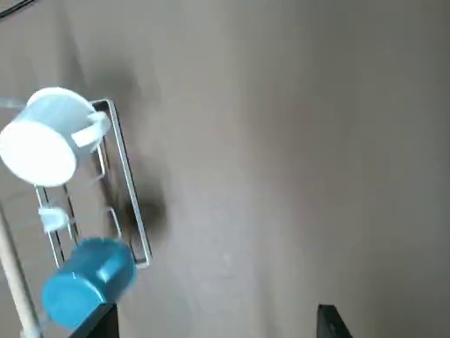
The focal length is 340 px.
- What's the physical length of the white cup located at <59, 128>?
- I'd guess 9.6cm.
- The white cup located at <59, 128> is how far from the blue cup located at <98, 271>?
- Looks like 13.6cm.
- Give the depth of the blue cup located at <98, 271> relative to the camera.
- Looks like 32.3cm.
